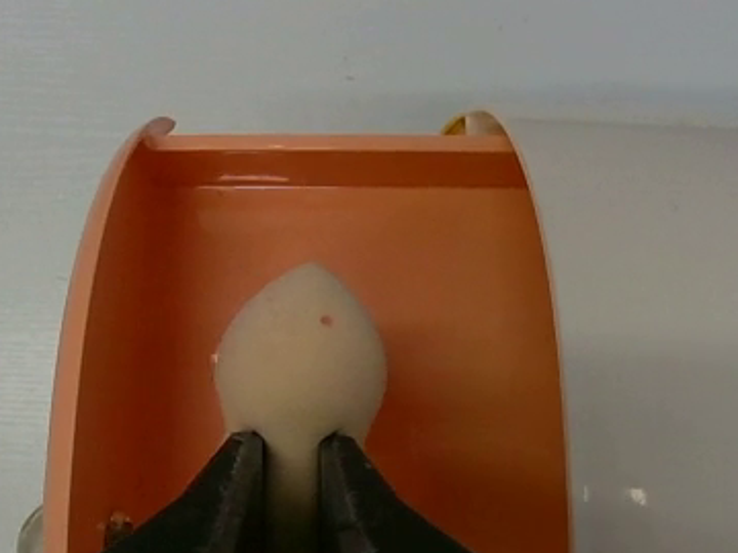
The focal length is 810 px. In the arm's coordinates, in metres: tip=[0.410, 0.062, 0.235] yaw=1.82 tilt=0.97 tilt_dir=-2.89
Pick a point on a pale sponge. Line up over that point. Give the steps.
Pale sponge: at (302, 338)
Spot straight below the gripper: (290, 447)
Offset right in the picture ≈ 0.002 m
Offset up in the picture ≈ 0.021 m
Picture right, in the arm's axes = (cos(yaw), sin(yaw)) = (cos(1.82), sin(1.82)) = (-0.247, 0.969)
Picture up, in the arm's axes = (-sin(yaw), cos(yaw)) = (-0.969, -0.247)
Move = offset right * picture right + offset up * picture up = 0.002 * (-0.247, 0.969) + 0.021 * (-0.969, -0.247) = (-0.021, -0.003) m
Goal = tip + move = (0.410, 0.062) + (-0.021, -0.003) = (0.389, 0.059) m
Length of the move = sqrt((-0.021)^2 + (-0.003)^2) = 0.021 m
Lined up before moving (within 0.02 m)? 0.021 >= 0.02, so no
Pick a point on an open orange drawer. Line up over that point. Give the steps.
Open orange drawer: at (462, 359)
Spot straight below the gripper: (290, 447)
Offset right in the picture ≈ 0.042 m
Offset up in the picture ≈ 0.020 m
Picture right, in the arm's axes = (cos(yaw), sin(yaw)) = (cos(1.82), sin(1.82)) = (-0.247, 0.969)
Picture up, in the arm's axes = (-sin(yaw), cos(yaw)) = (-0.969, -0.247)
Move = offset right * picture right + offset up * picture up = 0.042 * (-0.247, 0.969) + 0.020 * (-0.969, -0.247) = (-0.030, 0.036) m
Goal = tip + move = (0.410, 0.062) + (-0.030, 0.036) = (0.380, 0.098) m
Length of the move = sqrt((-0.030)^2 + 0.036^2) = 0.047 m
Lined up before moving (within 0.02 m)? 0.047 >= 0.02, so no
